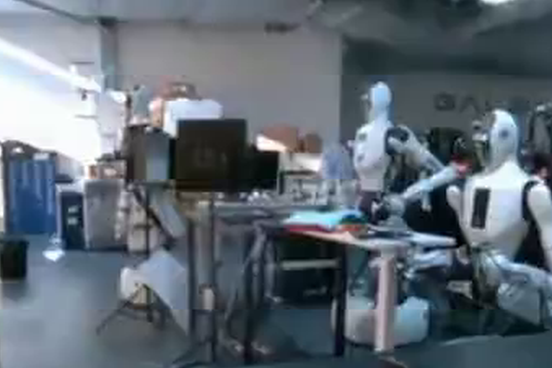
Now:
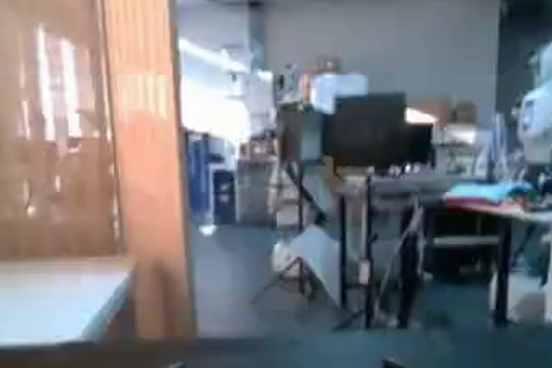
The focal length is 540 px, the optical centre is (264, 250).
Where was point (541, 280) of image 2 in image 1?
[372, 302]
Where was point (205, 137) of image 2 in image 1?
[53, 156]
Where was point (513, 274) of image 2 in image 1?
[351, 296]
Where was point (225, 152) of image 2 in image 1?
[74, 173]
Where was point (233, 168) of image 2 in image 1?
[82, 190]
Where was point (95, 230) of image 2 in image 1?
out of view
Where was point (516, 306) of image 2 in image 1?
[353, 328]
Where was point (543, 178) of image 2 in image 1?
[375, 206]
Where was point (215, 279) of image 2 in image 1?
[57, 308]
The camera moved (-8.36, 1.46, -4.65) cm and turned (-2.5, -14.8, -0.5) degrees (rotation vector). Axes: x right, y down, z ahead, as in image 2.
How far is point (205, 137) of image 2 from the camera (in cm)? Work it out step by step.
Match in image 1: (53, 156)
Lens distortion: small
With the camera's turn undone = (53, 156) rotated by (2.5, 14.8, 0.5) degrees = (202, 137)
Disparity in x = 202 - 205 = -3 px, too small to triangulate
Depth by eye ≈ 738.8 cm
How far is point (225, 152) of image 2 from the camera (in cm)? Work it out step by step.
Match in image 1: (74, 173)
Lens distortion: small
With the camera's turn undone = (74, 173) rotated by (2.5, 14.8, 0.5) degrees = (221, 152)
Disparity in x = 221 - 225 = -4 px, too small to triangulate
Depth by eye ≈ 737.9 cm
